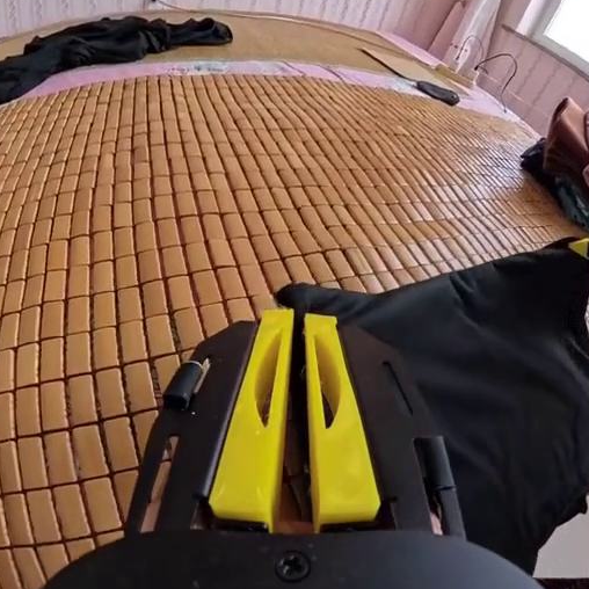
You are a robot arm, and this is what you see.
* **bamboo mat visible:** Yes
